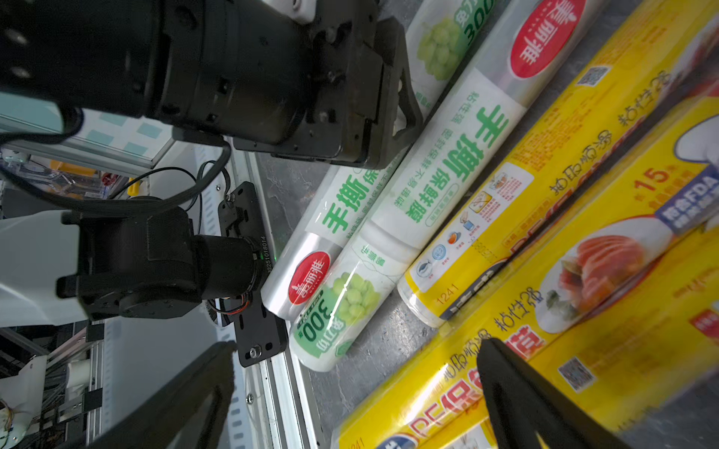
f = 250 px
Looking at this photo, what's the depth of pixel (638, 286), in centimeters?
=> ~11.3cm
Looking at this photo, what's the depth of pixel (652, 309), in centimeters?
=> ~10.9cm
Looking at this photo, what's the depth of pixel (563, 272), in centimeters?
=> ~12.8cm
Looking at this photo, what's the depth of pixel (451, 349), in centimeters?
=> ~15.1cm
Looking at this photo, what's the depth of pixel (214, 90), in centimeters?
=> ~9.0cm
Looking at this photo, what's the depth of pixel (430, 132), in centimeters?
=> ~17.2cm
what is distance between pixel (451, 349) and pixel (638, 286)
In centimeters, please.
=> ~9.1cm
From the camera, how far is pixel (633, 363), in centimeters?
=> ~11.0cm
